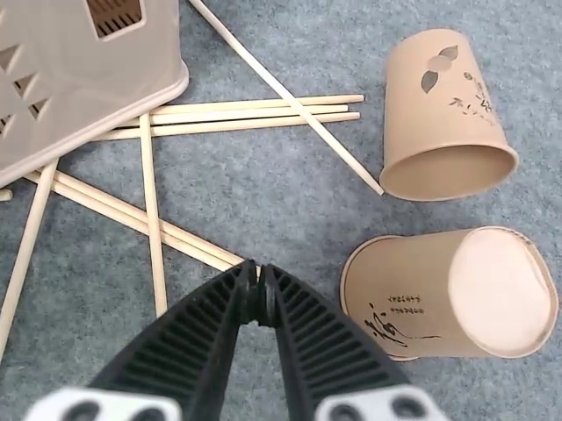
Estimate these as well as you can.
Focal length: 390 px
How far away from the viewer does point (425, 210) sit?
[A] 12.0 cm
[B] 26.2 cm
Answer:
B
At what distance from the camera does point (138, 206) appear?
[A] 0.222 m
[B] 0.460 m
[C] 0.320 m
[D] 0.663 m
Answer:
A
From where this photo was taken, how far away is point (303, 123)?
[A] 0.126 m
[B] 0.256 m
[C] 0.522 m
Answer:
B
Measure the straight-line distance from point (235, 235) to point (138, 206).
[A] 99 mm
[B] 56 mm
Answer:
B
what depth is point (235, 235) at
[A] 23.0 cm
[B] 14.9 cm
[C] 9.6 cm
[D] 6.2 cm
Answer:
A
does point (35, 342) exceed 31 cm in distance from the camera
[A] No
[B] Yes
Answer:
A
